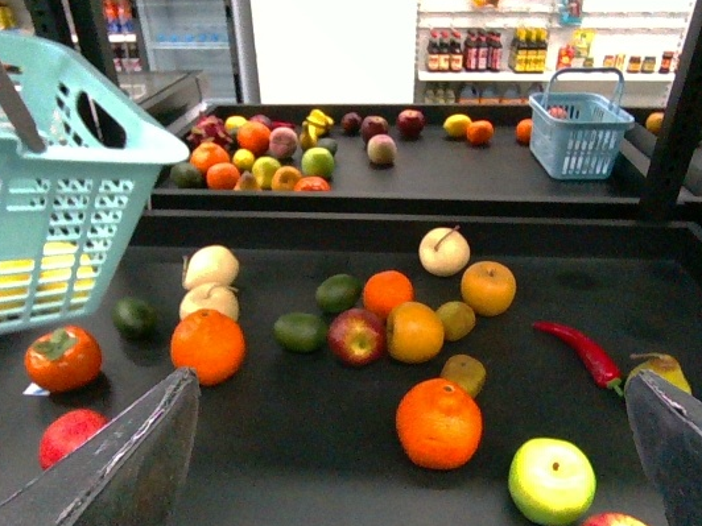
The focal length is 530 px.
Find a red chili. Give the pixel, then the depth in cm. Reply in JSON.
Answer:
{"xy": [582, 352], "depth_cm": 73.1}

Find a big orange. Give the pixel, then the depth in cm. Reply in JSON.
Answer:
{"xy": [437, 425], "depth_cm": 55.1}

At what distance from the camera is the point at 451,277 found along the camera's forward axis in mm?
953

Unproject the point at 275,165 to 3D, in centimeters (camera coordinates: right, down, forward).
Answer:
(-19.7, -25.4, 138.1)

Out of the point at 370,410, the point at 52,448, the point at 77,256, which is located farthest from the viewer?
the point at 370,410

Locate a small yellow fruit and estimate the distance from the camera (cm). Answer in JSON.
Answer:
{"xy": [457, 319], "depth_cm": 78.1}

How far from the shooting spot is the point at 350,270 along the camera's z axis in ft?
3.19

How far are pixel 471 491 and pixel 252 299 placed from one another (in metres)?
0.48

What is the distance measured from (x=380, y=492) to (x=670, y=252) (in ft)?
2.52

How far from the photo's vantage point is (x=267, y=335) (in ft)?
2.66

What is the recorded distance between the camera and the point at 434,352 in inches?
28.69

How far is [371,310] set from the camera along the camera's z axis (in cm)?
82.0

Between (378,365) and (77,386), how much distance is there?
0.41 metres

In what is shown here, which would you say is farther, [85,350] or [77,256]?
[85,350]

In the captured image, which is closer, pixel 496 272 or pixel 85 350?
pixel 85 350

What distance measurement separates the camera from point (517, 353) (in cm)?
75.7

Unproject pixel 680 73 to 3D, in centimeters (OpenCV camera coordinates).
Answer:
(57.0, -32.9, 89.0)

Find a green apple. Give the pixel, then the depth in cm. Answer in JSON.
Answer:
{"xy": [553, 480], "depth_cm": 50.5}

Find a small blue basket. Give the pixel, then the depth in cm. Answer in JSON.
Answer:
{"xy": [579, 135], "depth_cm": 135.8}

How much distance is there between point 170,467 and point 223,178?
129.4 centimetres

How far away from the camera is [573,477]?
1.656ft

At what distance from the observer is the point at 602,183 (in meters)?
1.39
